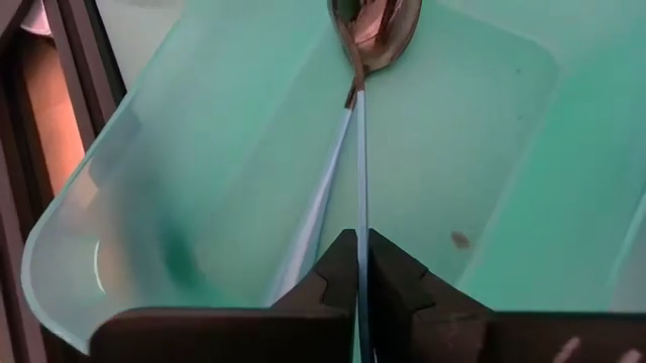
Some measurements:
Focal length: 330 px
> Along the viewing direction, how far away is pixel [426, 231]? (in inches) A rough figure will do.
About 5 in.
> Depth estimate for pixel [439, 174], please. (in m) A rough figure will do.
Close to 0.14 m.
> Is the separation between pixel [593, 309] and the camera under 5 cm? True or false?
false
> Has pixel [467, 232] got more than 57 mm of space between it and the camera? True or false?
true
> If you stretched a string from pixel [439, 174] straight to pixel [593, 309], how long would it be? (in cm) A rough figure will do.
Around 8 cm.
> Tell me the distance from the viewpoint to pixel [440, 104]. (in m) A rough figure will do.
0.15 m.
